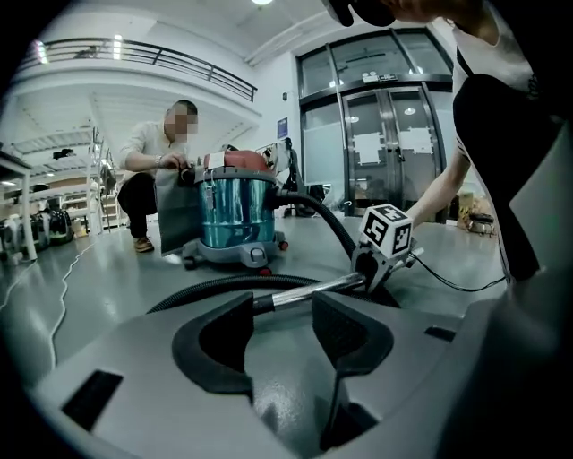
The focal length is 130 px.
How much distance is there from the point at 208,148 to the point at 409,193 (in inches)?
225.02

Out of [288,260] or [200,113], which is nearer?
[288,260]

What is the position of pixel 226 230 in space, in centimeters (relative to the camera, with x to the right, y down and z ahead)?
(-18.6, 1.3, 40.3)

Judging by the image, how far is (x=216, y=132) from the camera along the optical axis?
3.075 meters

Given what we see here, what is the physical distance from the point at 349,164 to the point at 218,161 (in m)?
2.491

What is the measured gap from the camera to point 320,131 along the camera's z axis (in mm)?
2449

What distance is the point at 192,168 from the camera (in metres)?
0.446

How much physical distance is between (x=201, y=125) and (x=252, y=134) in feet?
4.305

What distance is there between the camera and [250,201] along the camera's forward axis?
1.364ft

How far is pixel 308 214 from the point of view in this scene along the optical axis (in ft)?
7.881

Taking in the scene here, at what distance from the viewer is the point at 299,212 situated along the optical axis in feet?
8.188

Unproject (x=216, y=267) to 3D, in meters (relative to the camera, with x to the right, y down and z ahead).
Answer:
(-0.259, 0.152, 0.462)

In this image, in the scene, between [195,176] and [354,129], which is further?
[354,129]

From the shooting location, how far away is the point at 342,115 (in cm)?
203.2

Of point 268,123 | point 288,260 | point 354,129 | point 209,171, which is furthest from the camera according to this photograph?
point 268,123

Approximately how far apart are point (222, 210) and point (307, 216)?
6.896 ft

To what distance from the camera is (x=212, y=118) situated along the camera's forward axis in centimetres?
242.3

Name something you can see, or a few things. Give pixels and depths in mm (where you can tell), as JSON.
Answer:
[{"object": "teal vacuum cleaner", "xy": [235, 211], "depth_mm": 401}, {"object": "crouching person", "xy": [138, 197]}]
